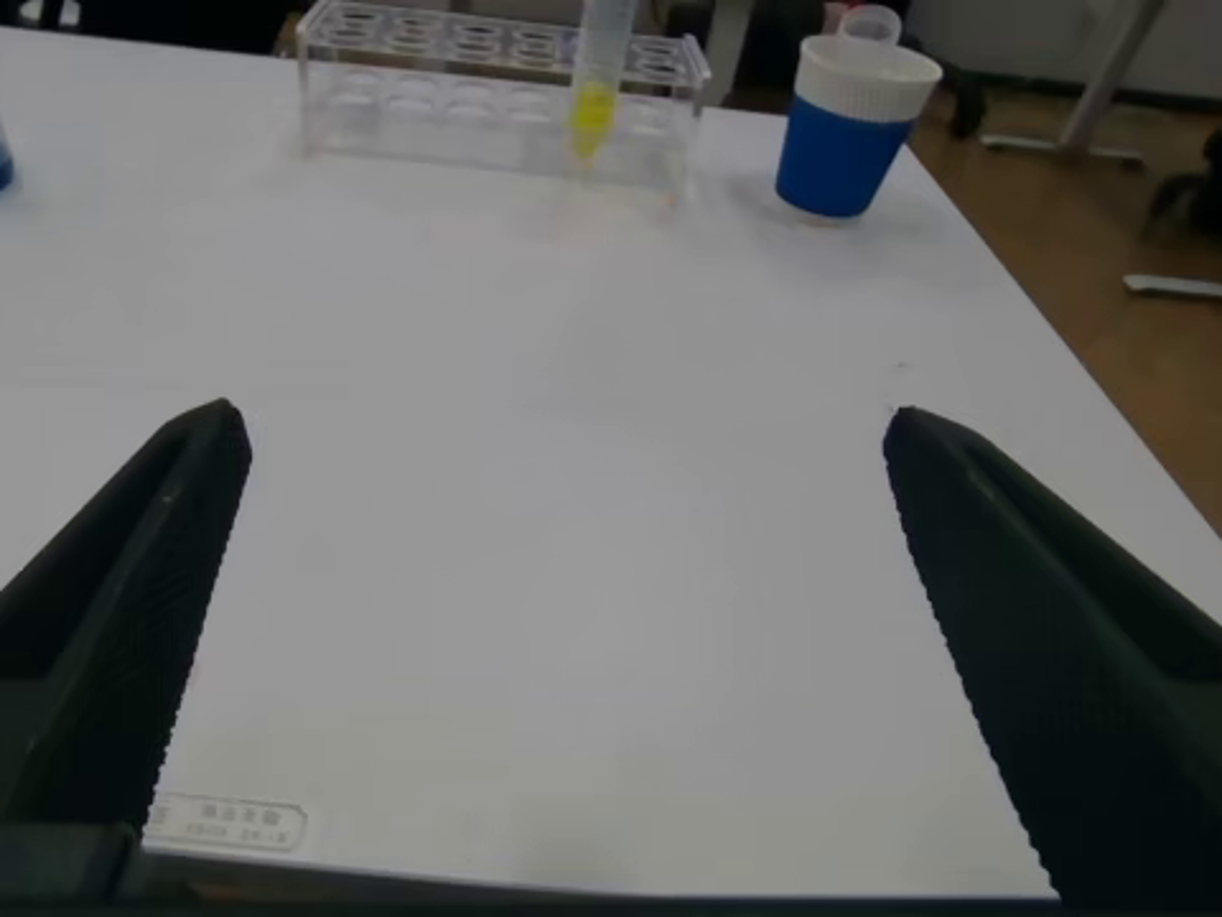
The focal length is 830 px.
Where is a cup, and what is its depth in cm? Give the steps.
Location: (864, 80)
Opposite edges: (795, 82), (902, 141)
Apparent span = sqrt((902 - 795)**2 + (141 - 82)**2) = 122 px
Actual span ~ 6.9 cm
Distance from the camera = focal length * actual span / apparent span = 830 * 6.9 / 122 = 46.9 cm
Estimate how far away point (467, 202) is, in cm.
48.4
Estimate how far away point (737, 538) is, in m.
0.31
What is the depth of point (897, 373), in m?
0.40
